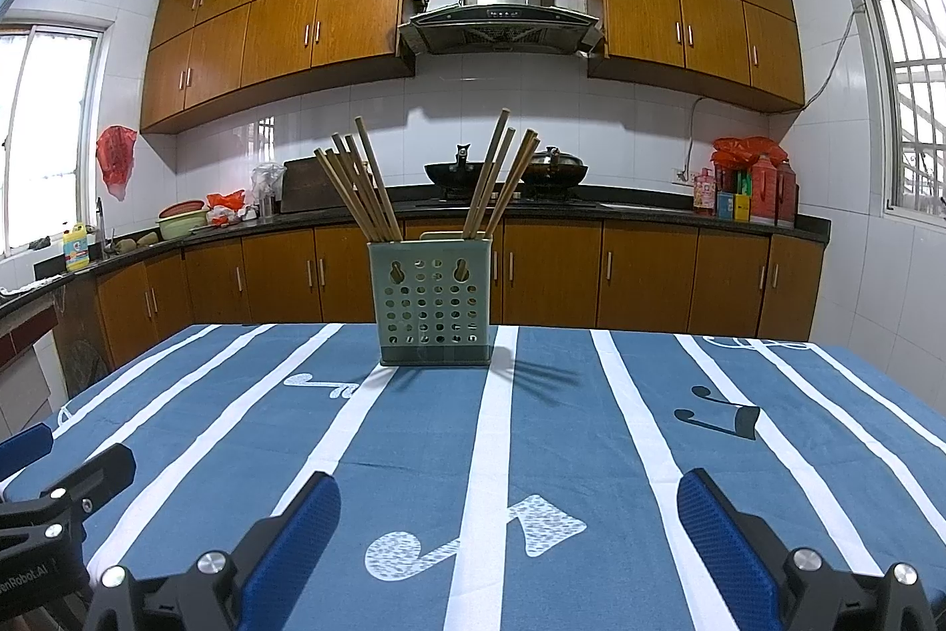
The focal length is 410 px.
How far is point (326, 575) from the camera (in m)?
0.20
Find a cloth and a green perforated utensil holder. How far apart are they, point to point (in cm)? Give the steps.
Cloth: at (509, 597), depth ≈ 19.4 cm
Green perforated utensil holder: at (431, 283), depth ≈ 43.1 cm
Difference across the image ≈ 22.7 cm
Depth difference = 43.1 - 19.4 = 23.7 cm
Straight-line distance = sqrt(difference across the image^2 + depth difference^2) = sqrt(22.7^2 + 23.7^2) = 32.8 cm
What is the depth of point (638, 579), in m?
0.20
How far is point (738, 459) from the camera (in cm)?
30.3
